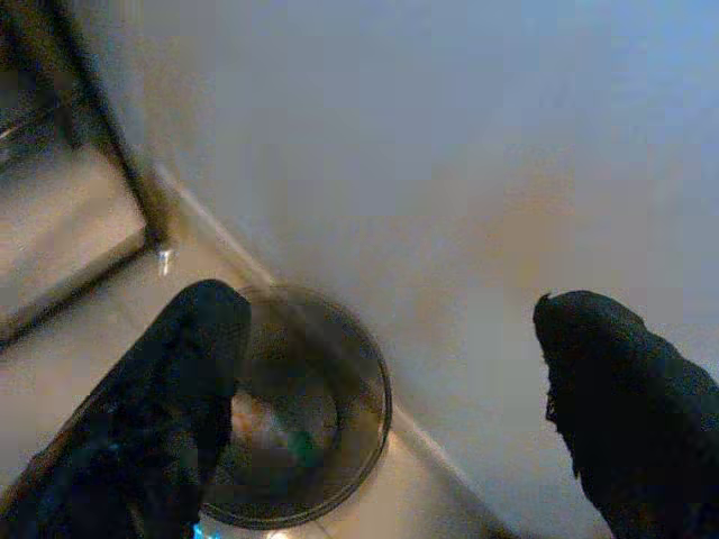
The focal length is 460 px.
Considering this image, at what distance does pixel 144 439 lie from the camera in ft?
0.20

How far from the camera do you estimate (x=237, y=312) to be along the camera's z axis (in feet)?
0.31

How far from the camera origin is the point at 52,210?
0.82 metres

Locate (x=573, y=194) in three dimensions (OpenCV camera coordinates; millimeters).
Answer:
(123, -40, 261)

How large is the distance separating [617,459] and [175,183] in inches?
30.11

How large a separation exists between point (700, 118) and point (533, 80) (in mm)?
77

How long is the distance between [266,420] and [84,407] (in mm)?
657

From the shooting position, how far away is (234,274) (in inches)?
32.72

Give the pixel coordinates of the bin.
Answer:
(327, 371)

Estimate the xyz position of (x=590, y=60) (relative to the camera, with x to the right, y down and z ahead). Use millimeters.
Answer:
(108, -95, 212)

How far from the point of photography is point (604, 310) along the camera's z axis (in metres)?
0.08

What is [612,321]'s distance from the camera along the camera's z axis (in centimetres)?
8.1

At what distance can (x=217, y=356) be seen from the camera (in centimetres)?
8.1

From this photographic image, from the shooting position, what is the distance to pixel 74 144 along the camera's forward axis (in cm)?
81.0

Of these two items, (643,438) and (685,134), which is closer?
(643,438)

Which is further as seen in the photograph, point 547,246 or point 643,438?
point 547,246

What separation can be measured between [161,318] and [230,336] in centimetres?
1.4

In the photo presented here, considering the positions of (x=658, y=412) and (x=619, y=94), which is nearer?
(x=658, y=412)
